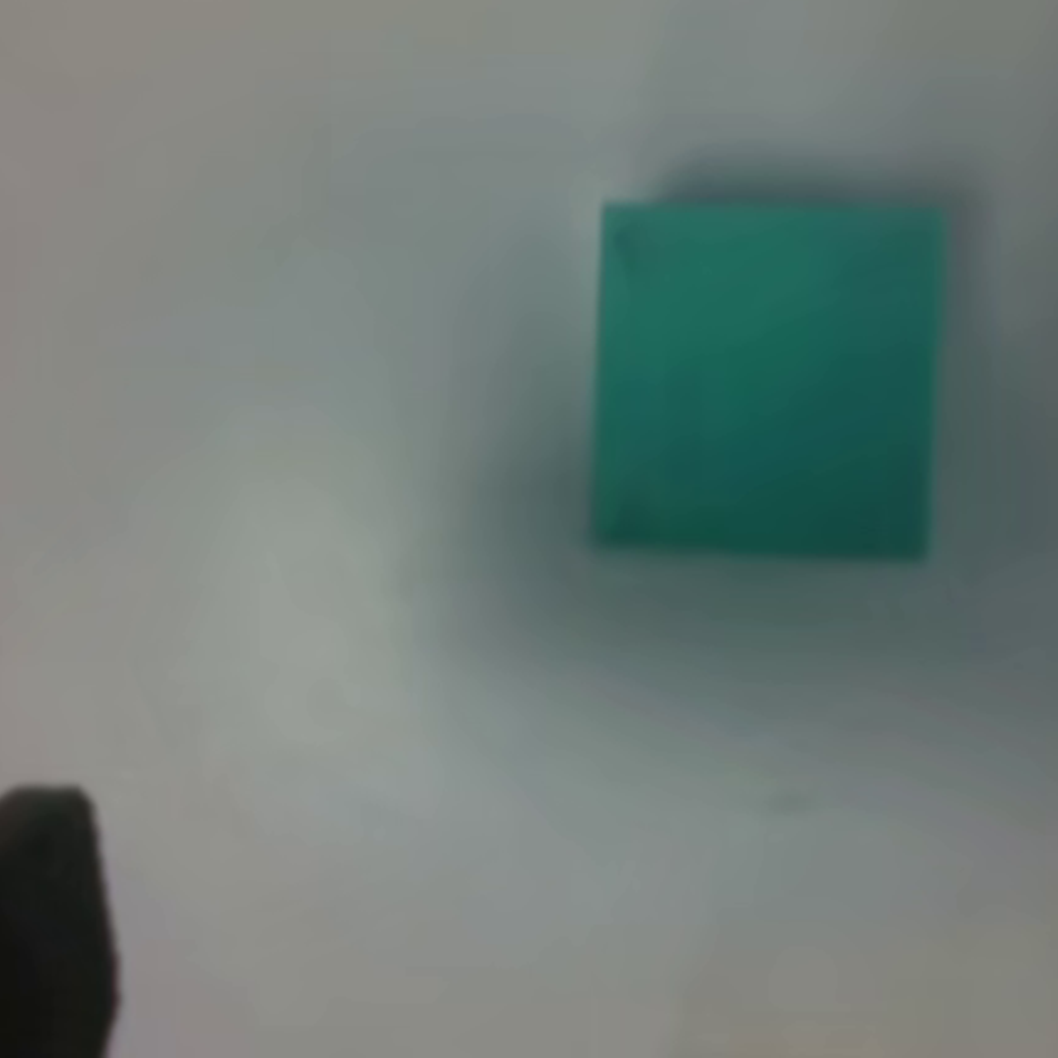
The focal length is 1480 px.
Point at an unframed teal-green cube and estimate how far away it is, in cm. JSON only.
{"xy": [765, 330], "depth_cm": 18.1}
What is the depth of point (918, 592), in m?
0.215
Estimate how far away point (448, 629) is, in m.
0.222
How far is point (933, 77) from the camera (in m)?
0.209
